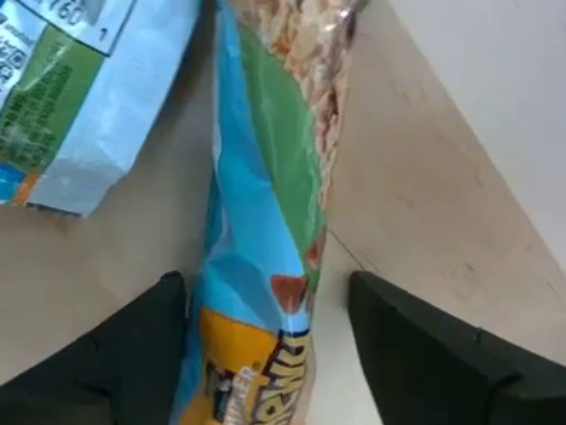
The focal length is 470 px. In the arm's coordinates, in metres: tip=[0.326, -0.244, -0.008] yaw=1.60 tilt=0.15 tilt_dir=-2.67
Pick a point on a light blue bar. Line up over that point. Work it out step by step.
Light blue bar: at (265, 221)
Going straight down, the gripper lands at: (278, 297)
Error right in the image ~ -0.003 m
Error up in the image ~ 0.025 m
Image right, in the arm's axes = (cos(yaw), sin(yaw)) = (cos(1.60), sin(1.60)) = (-0.029, 1.000)
Image up, in the arm's axes = (-sin(yaw), cos(yaw)) = (-1.000, -0.029)
Move = error right * image right + error up * image up = -0.003 * (-0.029, 1.000) + 0.025 * (-1.000, -0.029) = (-0.025, -0.004) m
New position = tip + move = (0.326, -0.244) + (-0.025, -0.004) = (0.301, -0.248) m
Distance to move = sqrt((-0.025)**2 + (-0.004)**2) = 0.025 m
Already lined up (within 0.02 m)? 0.025 >= 0.02, so no
